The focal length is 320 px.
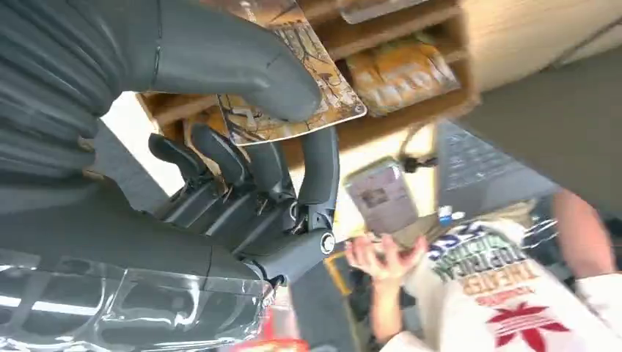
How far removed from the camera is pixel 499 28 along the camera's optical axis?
32.6 centimetres

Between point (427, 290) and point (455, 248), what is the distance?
0.425ft

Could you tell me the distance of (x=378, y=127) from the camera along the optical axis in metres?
0.255

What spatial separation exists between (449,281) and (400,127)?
2.216 ft

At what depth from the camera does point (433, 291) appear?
80.8 cm

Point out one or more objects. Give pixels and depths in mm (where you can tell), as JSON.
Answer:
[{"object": "brown patterned card", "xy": [326, 99]}, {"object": "wooden card box", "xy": [429, 110], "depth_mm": 249}]

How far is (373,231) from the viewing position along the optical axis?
0.553 metres

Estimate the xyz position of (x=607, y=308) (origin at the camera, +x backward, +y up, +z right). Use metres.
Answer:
(-0.611, -0.252, 0.574)

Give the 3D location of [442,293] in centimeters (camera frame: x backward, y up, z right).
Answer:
(-78.5, -28.7, 32.5)

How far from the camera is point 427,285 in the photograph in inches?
32.53

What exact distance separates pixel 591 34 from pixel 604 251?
0.499m

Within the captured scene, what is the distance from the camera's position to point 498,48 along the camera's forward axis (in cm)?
34.4

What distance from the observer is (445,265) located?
81.2 centimetres

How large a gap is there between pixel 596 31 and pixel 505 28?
4.78 inches

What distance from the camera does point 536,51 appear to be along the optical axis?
0.357 m
